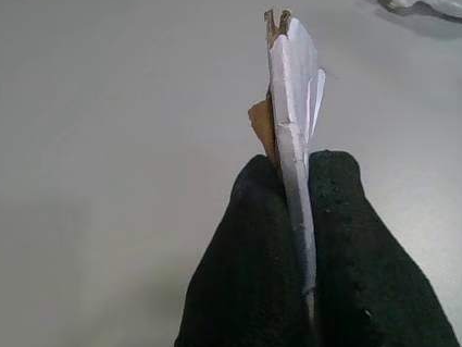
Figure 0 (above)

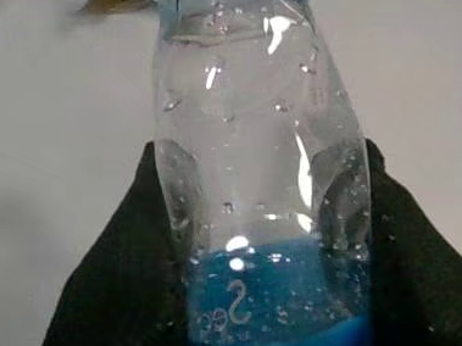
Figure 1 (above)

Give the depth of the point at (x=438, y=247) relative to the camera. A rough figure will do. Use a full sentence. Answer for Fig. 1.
In camera coordinates, the point at (x=438, y=247) has a depth of 3 inches.
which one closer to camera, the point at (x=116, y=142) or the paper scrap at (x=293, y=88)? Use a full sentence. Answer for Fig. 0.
Between the point at (x=116, y=142) and the paper scrap at (x=293, y=88), the one that comes first in depth is the paper scrap at (x=293, y=88).
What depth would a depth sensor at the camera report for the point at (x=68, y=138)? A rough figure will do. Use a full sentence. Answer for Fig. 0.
The distance from the camera to the point at (x=68, y=138) is 9 inches.
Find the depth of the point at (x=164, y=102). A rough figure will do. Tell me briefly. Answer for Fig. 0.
The point at (x=164, y=102) is at a depth of 10 inches.
